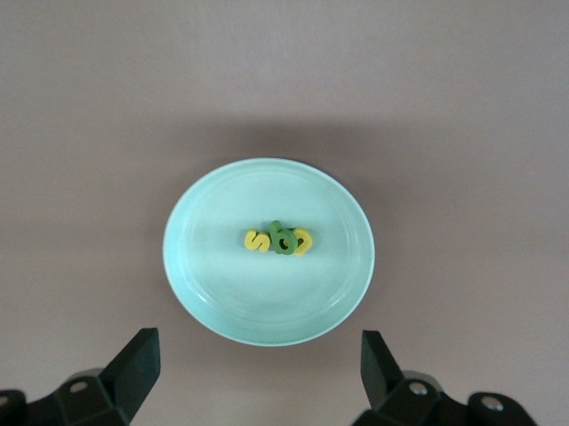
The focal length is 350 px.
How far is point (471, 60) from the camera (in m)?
0.287
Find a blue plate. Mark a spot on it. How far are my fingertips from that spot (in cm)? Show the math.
Where the fingertips would meet: at (264, 339), depth: about 16.4 cm
Blue plate: at (263, 299), depth: about 36.2 cm
Ahead = object depth - fingertip depth = 36.2 - 16.4 = 19.8 cm
Right of the fingertips: about -1.4 cm
Down from the fingertips: about 3.0 cm
Distance = sqrt(ahead^2 + right^2 + down^2) = sqrt(19.8^2 + (-1.4)^2 + 3.0^2) = 20.1 cm
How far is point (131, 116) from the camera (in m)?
0.306
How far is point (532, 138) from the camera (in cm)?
30.8
